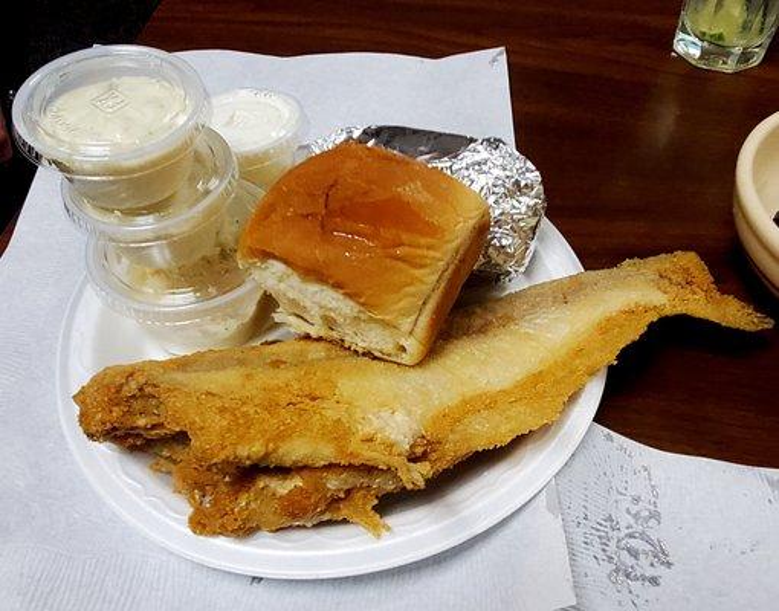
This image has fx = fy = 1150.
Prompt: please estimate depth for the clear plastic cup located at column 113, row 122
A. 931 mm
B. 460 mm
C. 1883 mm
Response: B

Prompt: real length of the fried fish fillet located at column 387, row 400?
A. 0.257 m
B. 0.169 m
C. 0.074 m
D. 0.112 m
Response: A

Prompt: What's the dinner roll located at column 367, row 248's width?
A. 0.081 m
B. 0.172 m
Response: A

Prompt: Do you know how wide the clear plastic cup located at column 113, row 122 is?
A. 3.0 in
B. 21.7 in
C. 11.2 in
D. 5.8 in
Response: A

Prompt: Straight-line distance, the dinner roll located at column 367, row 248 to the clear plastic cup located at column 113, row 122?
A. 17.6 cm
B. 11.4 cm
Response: B

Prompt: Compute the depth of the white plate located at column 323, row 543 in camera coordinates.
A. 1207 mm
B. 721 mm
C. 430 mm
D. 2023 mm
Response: C

